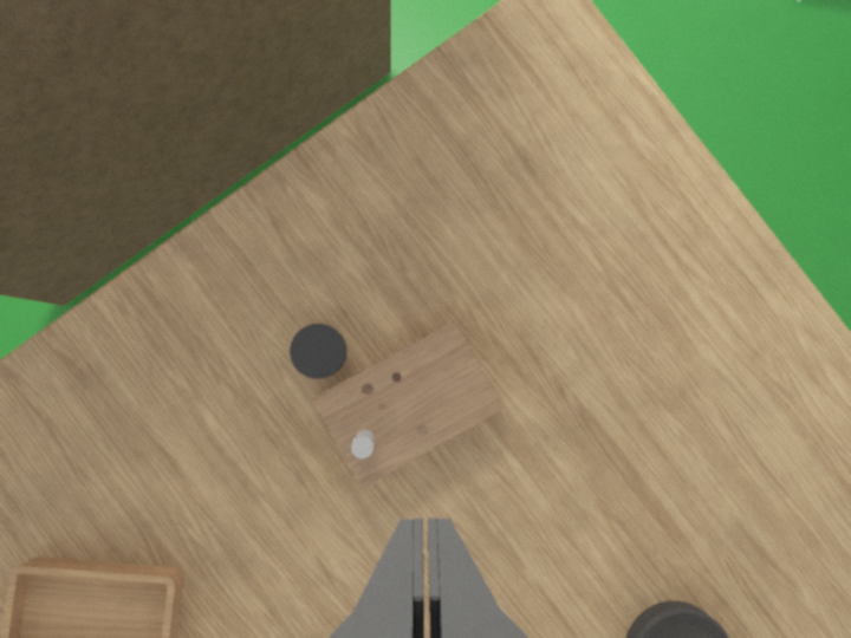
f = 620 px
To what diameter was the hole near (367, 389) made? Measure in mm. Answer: 10
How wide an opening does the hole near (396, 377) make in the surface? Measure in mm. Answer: 8
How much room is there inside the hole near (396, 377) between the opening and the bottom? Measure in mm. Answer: 6
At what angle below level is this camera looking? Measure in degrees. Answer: 85
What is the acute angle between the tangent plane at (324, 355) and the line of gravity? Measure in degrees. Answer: 90
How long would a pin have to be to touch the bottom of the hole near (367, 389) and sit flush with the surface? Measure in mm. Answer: 4
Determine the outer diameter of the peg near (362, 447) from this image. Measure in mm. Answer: 16
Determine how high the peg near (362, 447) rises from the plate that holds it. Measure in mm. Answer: 47
